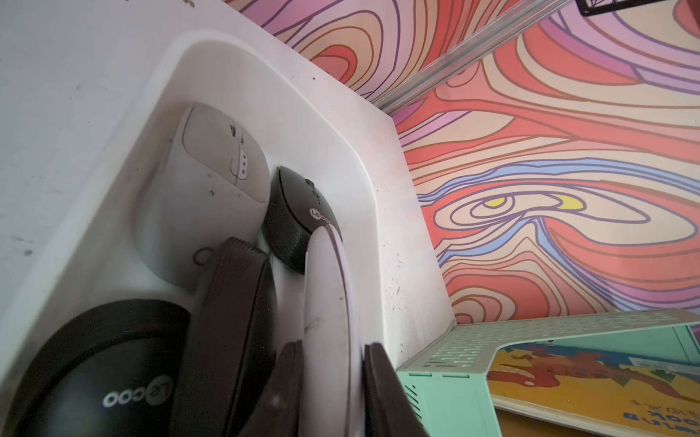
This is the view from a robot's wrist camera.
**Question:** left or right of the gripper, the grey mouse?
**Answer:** Left.

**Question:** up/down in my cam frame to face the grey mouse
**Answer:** Up.

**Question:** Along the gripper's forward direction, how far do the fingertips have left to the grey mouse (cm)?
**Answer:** Approx. 5.2 cm.

